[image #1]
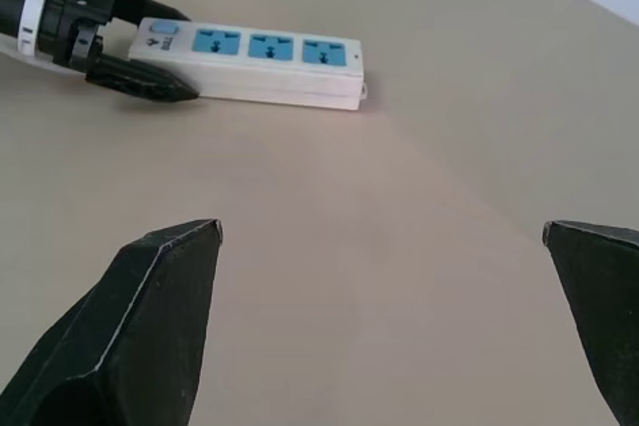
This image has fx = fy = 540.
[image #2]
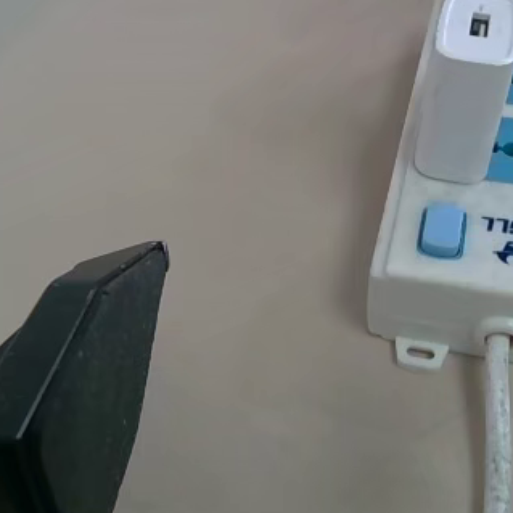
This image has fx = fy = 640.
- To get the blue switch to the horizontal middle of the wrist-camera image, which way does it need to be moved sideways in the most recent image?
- Left.
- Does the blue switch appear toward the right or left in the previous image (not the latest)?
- Left.
